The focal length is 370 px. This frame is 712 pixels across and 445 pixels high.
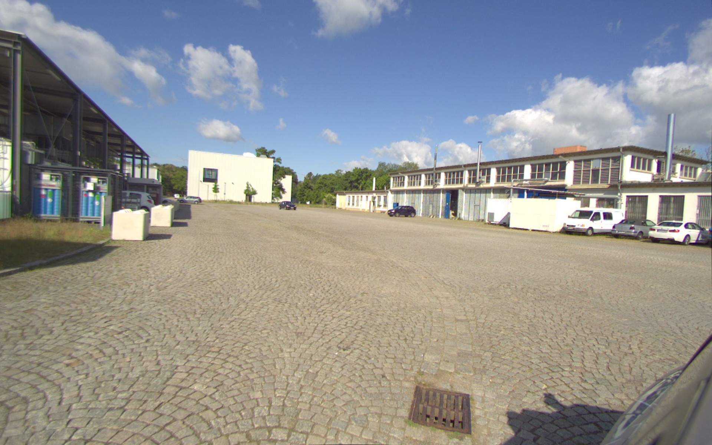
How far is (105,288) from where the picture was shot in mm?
5397

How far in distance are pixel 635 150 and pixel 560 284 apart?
106 ft

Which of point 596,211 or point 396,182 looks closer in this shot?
point 596,211

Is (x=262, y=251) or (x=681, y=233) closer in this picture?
(x=262, y=251)

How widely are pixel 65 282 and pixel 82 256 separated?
8.59 feet

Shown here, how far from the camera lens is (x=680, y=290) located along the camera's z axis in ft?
23.1

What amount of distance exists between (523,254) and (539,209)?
21.4 metres

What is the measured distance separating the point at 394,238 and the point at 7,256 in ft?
41.7

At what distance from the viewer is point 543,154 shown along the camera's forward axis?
38.5m

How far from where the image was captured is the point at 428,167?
187 feet

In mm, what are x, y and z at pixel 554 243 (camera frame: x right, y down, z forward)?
(9441, 1118, 17104)

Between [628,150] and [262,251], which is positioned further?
[628,150]

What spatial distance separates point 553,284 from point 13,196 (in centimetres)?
1839

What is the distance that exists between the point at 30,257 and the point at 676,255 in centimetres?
1988

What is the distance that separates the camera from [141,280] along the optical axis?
238 inches

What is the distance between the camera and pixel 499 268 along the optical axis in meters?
9.10

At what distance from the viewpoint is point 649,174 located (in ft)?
107

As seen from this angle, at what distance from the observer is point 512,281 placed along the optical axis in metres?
7.52

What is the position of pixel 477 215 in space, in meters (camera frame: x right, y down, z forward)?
(16.36, -0.37, 47.92)

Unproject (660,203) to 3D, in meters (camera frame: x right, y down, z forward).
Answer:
(24.34, -1.09, 28.98)

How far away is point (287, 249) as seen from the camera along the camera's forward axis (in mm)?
11770

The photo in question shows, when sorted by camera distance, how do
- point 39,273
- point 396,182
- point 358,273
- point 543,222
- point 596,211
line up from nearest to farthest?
point 39,273 → point 358,273 → point 596,211 → point 543,222 → point 396,182

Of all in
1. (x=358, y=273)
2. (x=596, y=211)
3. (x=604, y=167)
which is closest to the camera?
(x=358, y=273)
